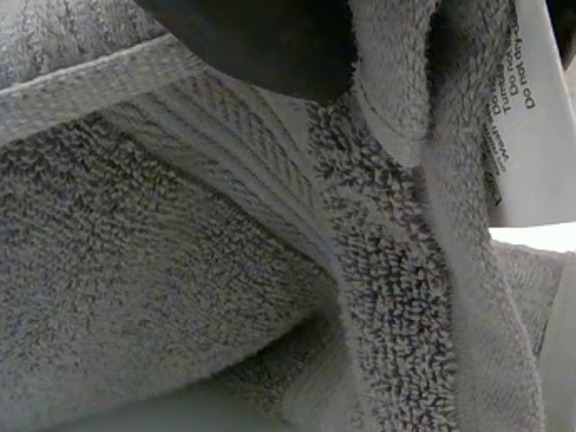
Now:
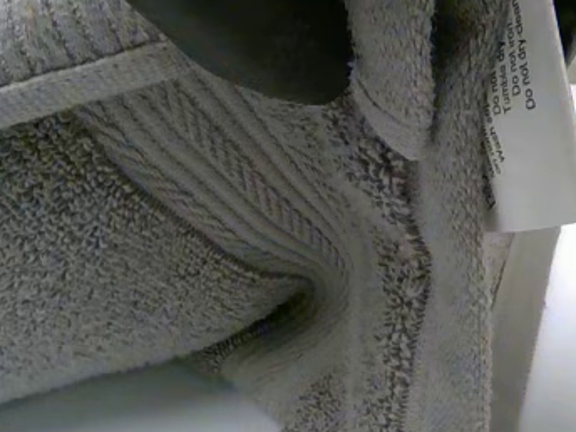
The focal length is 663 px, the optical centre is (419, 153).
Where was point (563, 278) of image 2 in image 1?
out of view
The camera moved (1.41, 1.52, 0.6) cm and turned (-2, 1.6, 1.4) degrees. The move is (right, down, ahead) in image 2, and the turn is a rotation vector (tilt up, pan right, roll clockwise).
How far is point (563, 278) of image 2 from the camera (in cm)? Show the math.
Match in image 1: out of view, so can't triangulate
Estimated depth ≈ 30.5 cm
